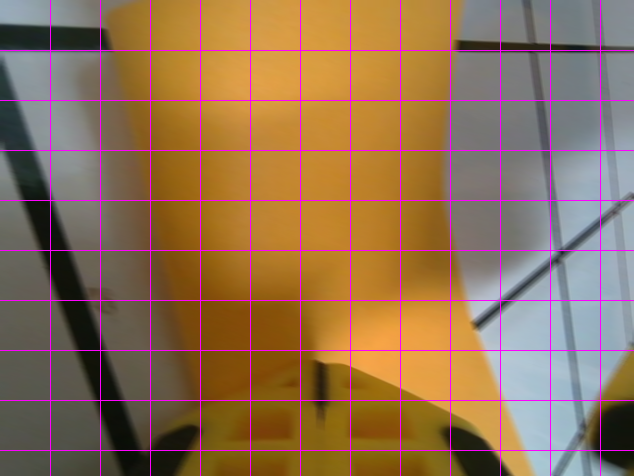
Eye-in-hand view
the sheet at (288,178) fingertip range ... 4.9cm
